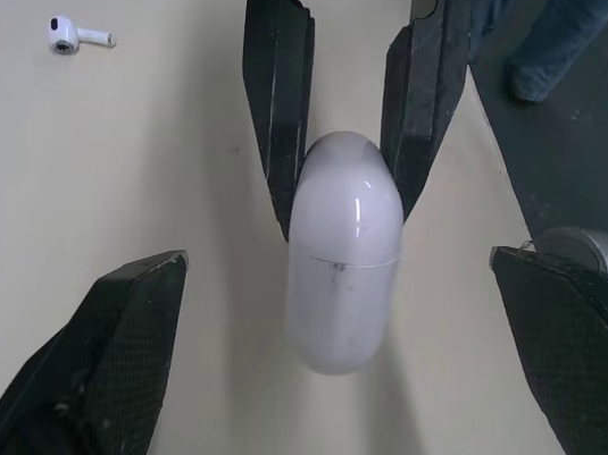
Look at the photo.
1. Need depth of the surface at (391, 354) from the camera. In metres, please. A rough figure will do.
~0.15 m
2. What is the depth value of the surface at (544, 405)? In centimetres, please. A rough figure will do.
~8 cm
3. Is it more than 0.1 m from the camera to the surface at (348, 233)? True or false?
false
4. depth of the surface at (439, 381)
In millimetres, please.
~147 mm
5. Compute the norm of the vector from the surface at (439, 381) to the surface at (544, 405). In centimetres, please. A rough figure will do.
~7 cm
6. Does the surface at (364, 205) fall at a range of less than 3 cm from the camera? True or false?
false
